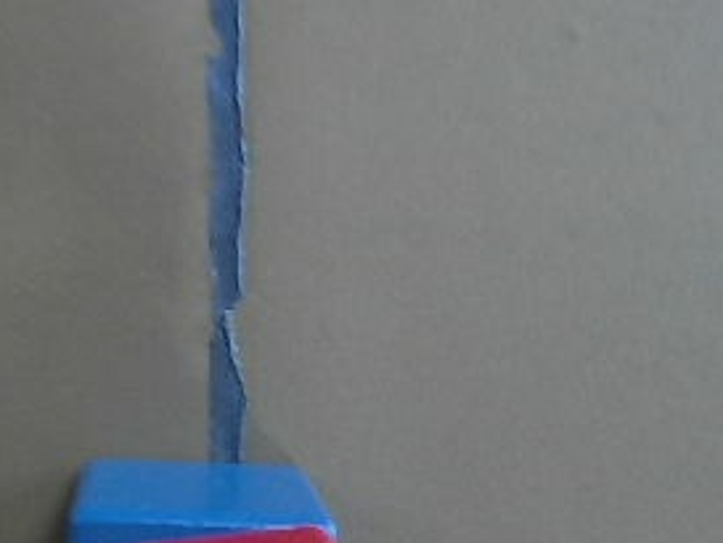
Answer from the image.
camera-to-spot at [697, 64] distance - 29.7 centimeters
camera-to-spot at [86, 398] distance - 27.5 centimeters
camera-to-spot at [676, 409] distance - 30.1 centimeters
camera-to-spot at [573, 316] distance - 29.5 centimeters
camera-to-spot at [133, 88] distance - 27.2 centimeters
